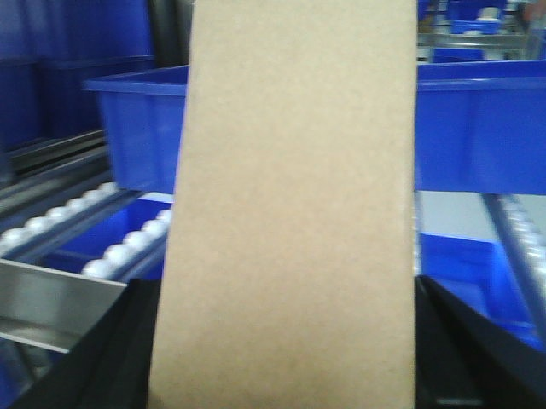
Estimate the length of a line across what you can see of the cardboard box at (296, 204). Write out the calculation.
Actual span ~ 4.7 cm
Edges: (174, 204), (413, 204)
Span in pixels = 413 - 174 = 239 px
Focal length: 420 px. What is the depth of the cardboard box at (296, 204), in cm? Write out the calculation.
Depth = focal length * actual span / span in pixels = 420 * 4.7 / 239 = 8.3 cm
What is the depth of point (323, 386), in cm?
7.6
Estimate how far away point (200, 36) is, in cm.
9.0
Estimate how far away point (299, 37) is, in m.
0.087
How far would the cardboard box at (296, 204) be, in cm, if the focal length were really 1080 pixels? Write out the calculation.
Depth = focal length * actual span / span in pixels = 1080 * 4.7 / 239 = 21.2 cm
